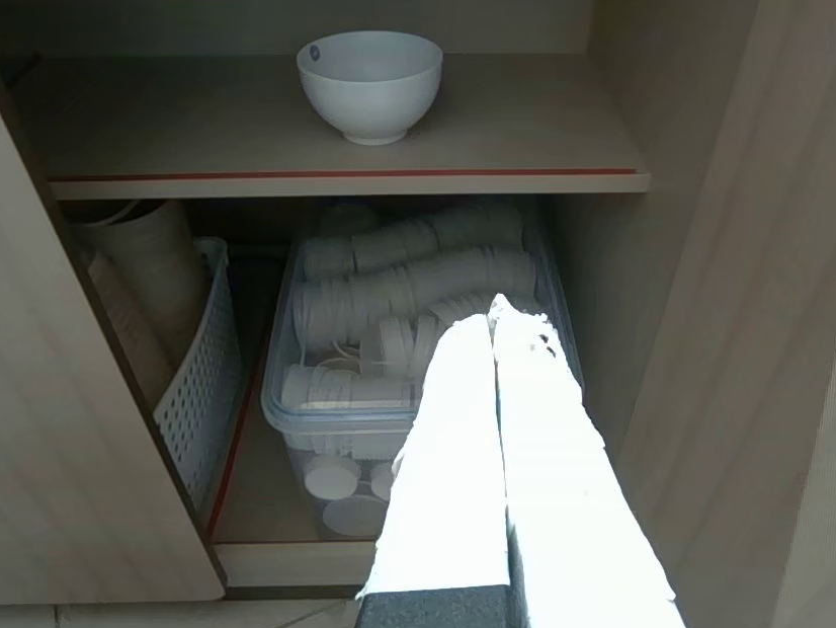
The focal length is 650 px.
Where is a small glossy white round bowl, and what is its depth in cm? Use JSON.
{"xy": [375, 59], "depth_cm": 55.6}
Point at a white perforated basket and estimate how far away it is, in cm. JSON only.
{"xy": [195, 411], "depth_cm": 70.8}
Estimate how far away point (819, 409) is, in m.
0.31
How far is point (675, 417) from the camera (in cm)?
46.3
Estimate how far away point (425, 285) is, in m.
0.73
